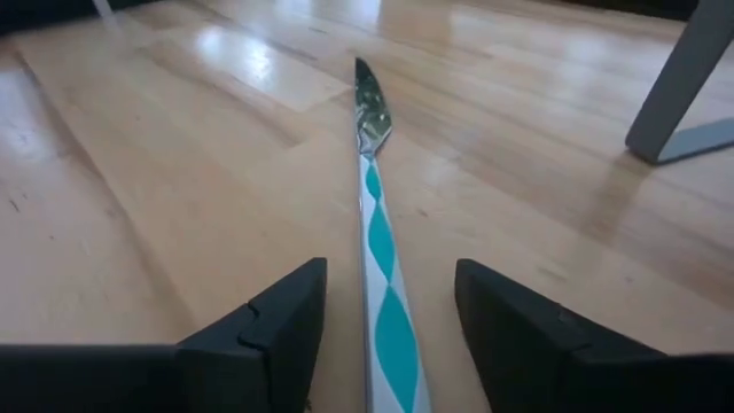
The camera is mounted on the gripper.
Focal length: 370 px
Relative to the hand, does the stand at pixel (688, 80) fall on the left or right?
right
image from the wrist: is it up or down to get on the stand at pixel (688, 80)
up
Give the along-axis distance from the fingertip plane to the stand at pixel (688, 80). Roughly is fine. Say it as you would aloud.
four centimetres
